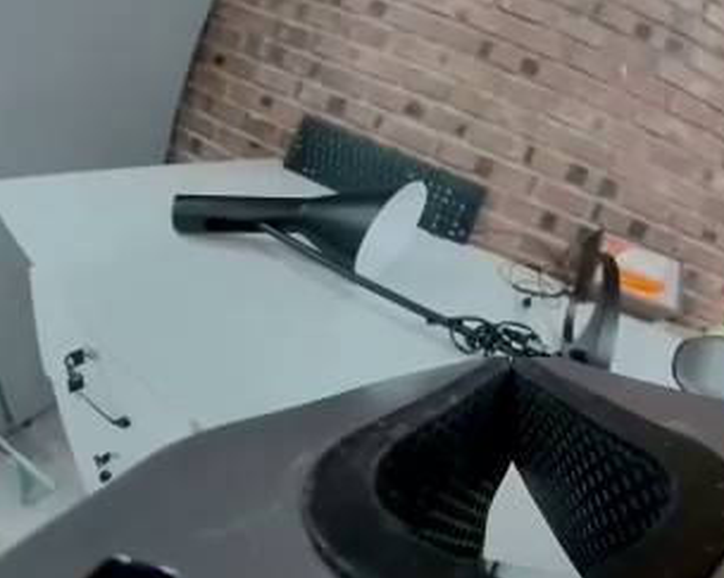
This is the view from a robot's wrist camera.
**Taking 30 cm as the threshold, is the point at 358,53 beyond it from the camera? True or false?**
true

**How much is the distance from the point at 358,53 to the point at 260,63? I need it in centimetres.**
24.9 cm

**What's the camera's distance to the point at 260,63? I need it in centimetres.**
76.4 cm

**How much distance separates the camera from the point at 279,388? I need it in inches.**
11.9 in

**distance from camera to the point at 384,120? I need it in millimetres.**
703 mm

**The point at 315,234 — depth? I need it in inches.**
16.9 in

